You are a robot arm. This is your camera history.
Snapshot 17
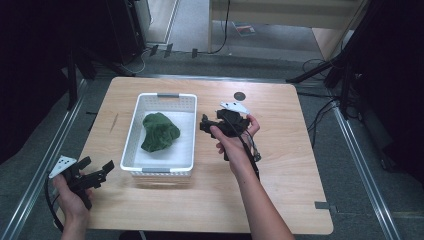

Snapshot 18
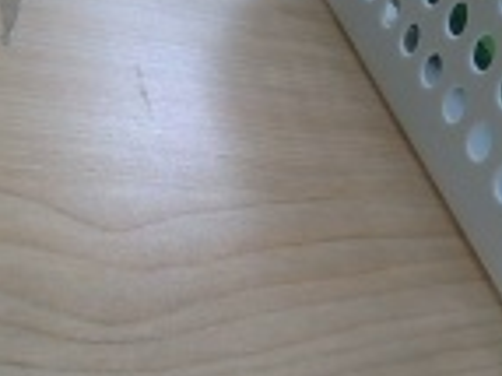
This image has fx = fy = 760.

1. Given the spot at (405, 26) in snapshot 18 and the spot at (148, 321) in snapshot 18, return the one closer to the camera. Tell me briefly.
The spot at (148, 321) in snapshot 18 is the nearer one.
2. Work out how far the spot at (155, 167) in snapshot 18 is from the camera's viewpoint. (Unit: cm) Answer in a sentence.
The camera is 19 centimeters from the spot at (155, 167) in snapshot 18.
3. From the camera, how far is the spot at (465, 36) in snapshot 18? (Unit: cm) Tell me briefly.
I'd say 21 centimeters.
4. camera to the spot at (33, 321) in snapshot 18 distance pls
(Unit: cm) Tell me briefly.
Estimated at 14 centimeters.
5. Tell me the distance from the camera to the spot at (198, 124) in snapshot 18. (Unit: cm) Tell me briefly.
20 centimeters or so.
